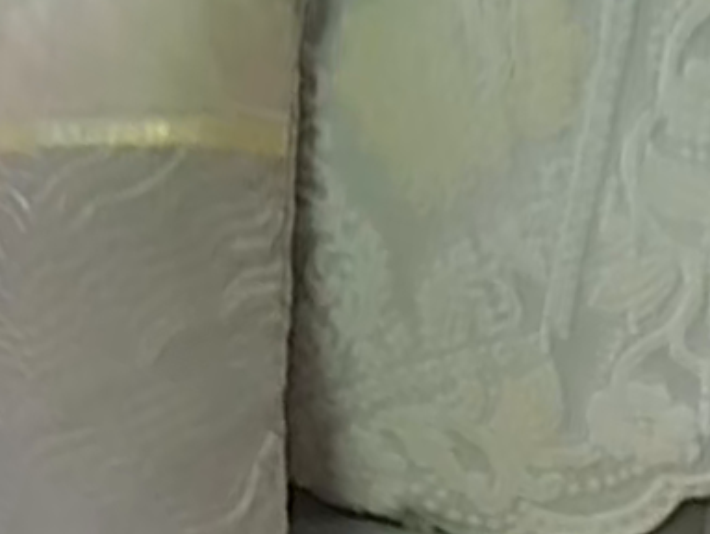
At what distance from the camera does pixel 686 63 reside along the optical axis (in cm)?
75.0

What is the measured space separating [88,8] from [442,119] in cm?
22.2

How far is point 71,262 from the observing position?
2.621ft

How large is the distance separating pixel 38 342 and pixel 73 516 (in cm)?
10.1

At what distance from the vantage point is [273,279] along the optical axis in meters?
0.812

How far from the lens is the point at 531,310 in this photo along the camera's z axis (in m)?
0.796

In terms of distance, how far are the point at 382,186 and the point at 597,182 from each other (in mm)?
130

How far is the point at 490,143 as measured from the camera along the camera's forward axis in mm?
799

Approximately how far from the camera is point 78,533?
30.63 inches

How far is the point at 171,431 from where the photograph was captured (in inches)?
30.41

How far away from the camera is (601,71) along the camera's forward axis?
2.531ft

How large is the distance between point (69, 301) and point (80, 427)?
73 millimetres

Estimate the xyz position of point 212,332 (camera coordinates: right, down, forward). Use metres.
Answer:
(-0.081, 0.037, 0.787)

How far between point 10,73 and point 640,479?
449mm

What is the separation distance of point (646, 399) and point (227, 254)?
0.249m

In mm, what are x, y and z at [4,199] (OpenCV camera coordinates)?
(-209, -40, 827)

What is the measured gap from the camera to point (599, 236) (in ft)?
2.547

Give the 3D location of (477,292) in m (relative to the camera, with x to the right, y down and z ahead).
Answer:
(0.071, 0.015, 0.807)
